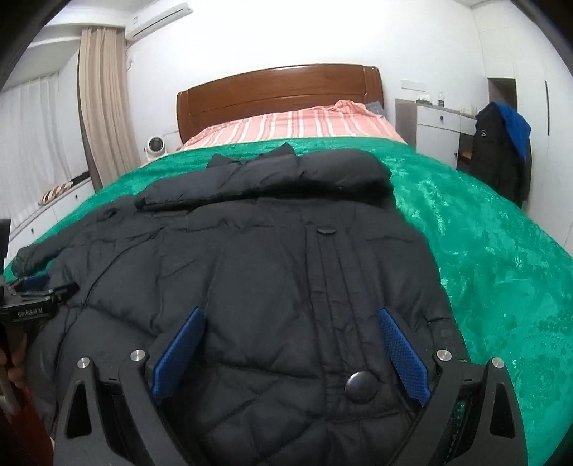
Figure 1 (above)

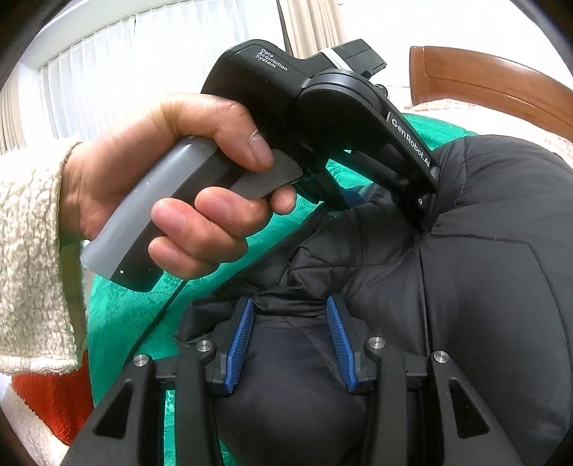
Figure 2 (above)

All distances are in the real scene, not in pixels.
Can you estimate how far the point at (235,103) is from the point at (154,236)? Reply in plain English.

The 3D distance between the point at (154,236) and the point at (235,103) comes to 2.9 inches.

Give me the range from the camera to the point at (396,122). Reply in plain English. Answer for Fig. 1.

The camera's distance to the point at (396,122) comes out to 63.5 inches.

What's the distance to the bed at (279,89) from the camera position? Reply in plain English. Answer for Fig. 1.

Seen from the camera, the bed at (279,89) lies at a depth of 60.5 inches.

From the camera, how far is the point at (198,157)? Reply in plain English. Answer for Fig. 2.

The distance between the lens and the point at (198,157) is 3.6 inches.

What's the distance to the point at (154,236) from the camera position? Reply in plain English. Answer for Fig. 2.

Along the camera's viewing axis, the point at (154,236) is 3.7 inches out.

